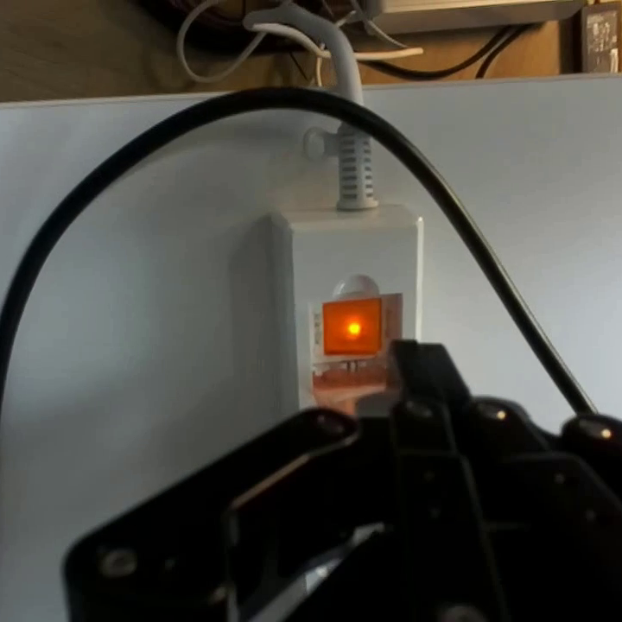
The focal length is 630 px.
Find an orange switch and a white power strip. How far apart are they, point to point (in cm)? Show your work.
Orange switch: at (351, 316), depth ≈ 21.8 cm
White power strip: at (347, 251), depth ≈ 21.0 cm
Difference across the image ≈ 2.2 cm
Depth difference = 21.8 - 21.0 = 0.8 cm
Straight-line distance = sqrt(difference across the image^2 + depth difference^2) = sqrt(2.2^2 + 0.8^2) = 2.3 cm
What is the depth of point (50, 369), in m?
0.245
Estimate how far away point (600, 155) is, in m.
0.258
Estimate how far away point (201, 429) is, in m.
0.263
